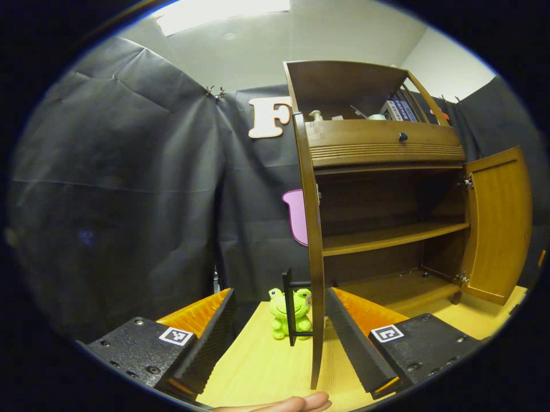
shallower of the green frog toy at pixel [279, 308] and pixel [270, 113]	green frog toy at pixel [279, 308]
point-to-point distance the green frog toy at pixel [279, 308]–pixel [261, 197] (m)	0.544
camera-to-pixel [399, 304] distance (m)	0.435
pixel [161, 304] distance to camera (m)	0.387
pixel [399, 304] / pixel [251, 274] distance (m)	0.660
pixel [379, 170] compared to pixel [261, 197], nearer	pixel [379, 170]
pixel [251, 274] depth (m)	0.811
